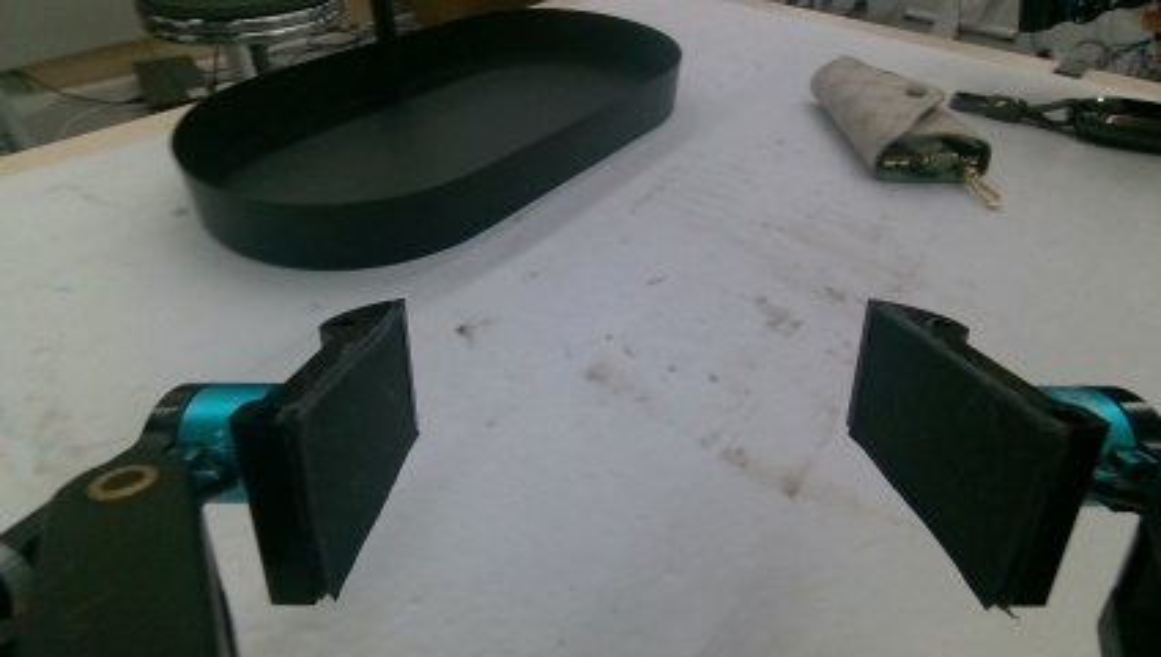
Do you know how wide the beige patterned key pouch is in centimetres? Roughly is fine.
6 cm
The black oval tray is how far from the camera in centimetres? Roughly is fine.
30 cm
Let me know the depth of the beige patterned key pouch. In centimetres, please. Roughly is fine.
30 cm
